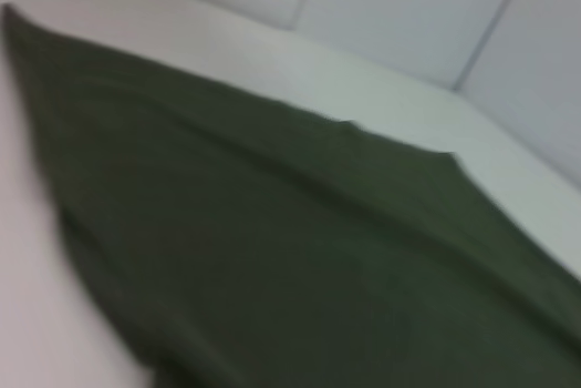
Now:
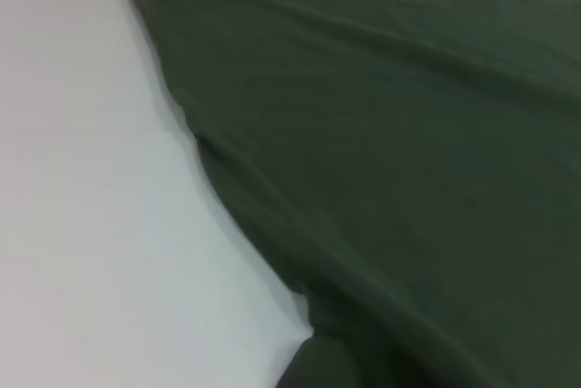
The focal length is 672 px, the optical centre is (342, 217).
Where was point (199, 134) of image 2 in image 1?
[64, 207]
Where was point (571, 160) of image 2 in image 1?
[413, 281]
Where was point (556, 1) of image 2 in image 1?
[413, 150]
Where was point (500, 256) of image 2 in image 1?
[341, 355]
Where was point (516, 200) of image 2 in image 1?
[361, 308]
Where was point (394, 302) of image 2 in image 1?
[236, 376]
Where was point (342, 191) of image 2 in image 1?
[200, 277]
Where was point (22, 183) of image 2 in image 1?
out of view
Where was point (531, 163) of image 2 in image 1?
[378, 279]
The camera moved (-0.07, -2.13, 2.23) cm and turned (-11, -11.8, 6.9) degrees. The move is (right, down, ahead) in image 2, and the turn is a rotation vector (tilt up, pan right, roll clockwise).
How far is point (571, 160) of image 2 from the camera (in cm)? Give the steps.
Match in image 1: (413, 281)
Lens distortion: small
Corrected for the turn = (413, 281) rotated by (11, 11.8, -6.9) degrees = (558, 133)
Parallax in y = 133 - 160 = -27 px
Pixels from centre = 133 - 217 = -84 px
Depth = (focal length · move down - pixels from centre · move ahead) / parallax = (672 · (-2.13) - (-84) · 2.23) / (-27) = (-1431.36 - (-187.32)) / (-27) = -1244.04 / (-27) = 46.1 cm
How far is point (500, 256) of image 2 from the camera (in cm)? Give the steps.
Match in image 1: (341, 355)
Lens distortion: small
Corrected for the turn = (341, 355) rotated by (11, 11.8, -6.9) degrees = (489, 216)
Parallax in y = 216 - 256 = -40 px
Pixels from centre = 216 - 217 = -1 px
Depth = (focal length · move down - pixels from centre · move ahead) / parallax = (672 · (-2.13) - (-1) · 2.23) / (-40) = (-1431.36 - (-2.23)) / (-40) = -1429.13 / (-40) = 35.7 cm
